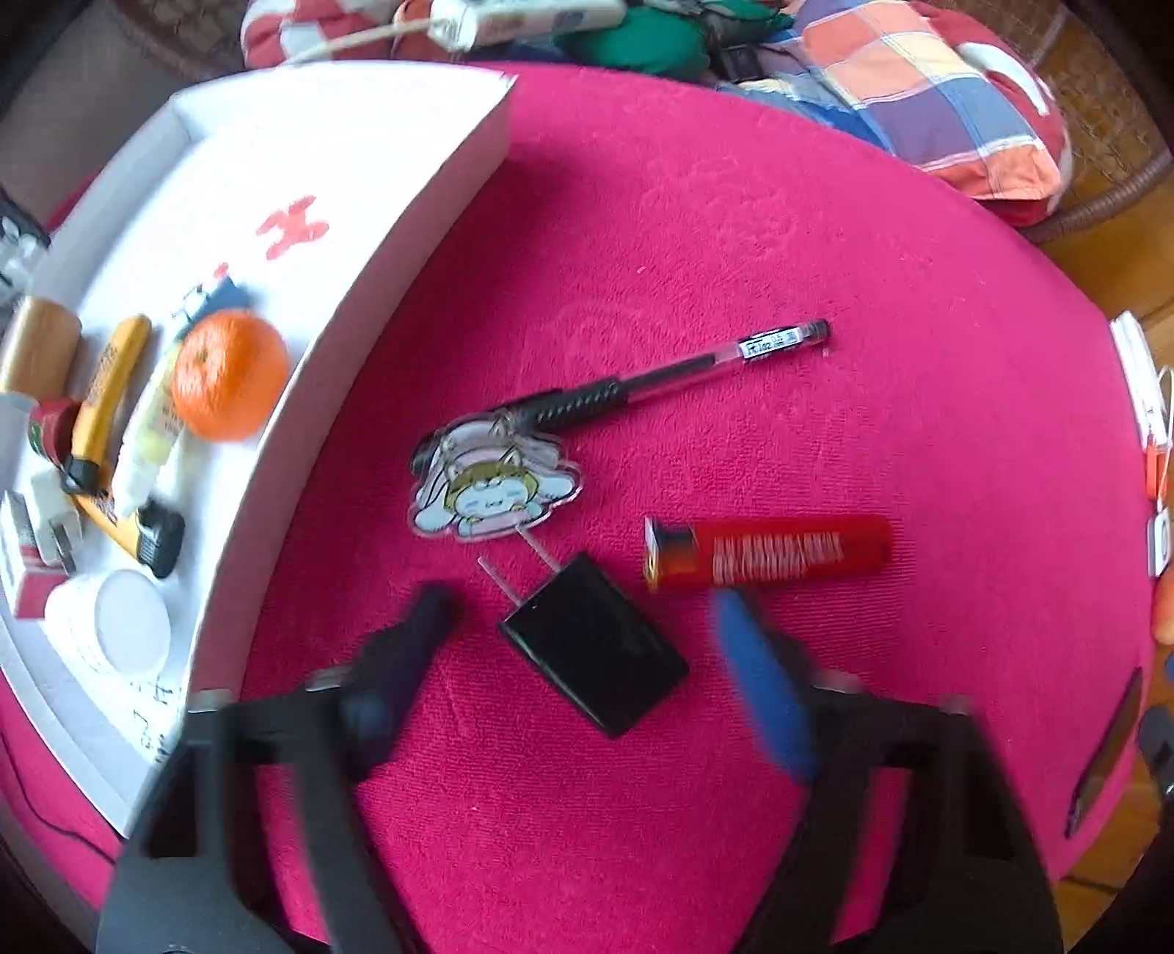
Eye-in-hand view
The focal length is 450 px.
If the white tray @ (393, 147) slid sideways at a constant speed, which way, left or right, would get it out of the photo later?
right

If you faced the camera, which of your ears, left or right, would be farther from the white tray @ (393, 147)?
left

